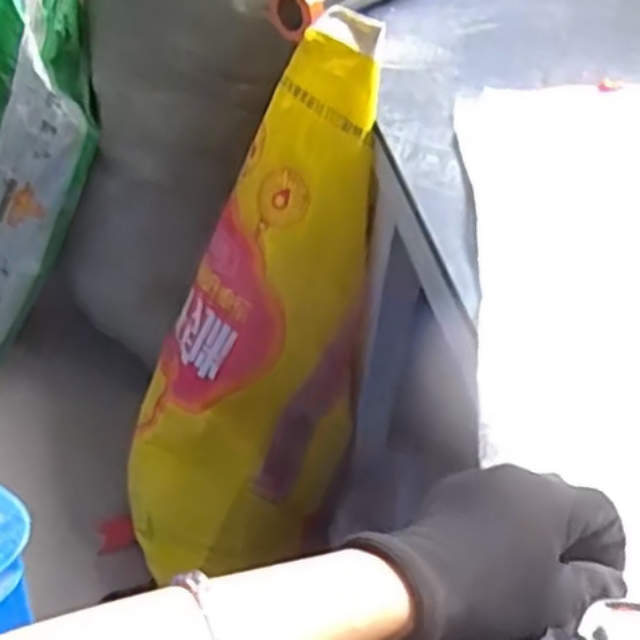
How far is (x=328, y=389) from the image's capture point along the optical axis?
0.923 meters

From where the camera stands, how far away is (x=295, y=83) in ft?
2.714

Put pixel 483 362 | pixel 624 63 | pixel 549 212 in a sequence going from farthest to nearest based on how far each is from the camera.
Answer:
1. pixel 624 63
2. pixel 549 212
3. pixel 483 362

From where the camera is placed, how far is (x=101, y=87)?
1.047 m

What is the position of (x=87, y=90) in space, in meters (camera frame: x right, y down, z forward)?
(-0.292, -0.289, 1.068)

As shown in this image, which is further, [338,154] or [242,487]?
[242,487]

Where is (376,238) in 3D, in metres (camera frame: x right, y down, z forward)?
(0.055, -0.080, 0.844)

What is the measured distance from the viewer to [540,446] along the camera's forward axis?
1.783 feet

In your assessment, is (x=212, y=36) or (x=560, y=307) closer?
(x=560, y=307)

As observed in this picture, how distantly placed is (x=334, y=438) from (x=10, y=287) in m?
0.507

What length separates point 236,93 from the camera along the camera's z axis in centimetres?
97.2

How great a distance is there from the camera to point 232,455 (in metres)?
0.938

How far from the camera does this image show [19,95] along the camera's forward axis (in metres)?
1.017

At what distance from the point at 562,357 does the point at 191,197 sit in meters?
0.577

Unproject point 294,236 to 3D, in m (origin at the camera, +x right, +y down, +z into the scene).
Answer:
(-0.026, -0.083, 0.856)

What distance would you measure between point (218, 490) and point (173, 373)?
0.139m

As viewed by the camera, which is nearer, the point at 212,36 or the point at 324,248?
the point at 324,248

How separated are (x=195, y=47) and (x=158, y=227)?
23.0 cm

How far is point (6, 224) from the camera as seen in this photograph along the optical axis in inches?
43.52

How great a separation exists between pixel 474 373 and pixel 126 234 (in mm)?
658

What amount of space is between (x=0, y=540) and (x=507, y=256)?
41.1 centimetres

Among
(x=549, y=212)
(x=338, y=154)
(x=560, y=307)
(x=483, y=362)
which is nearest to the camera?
(x=483, y=362)

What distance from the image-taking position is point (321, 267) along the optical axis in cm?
86.2
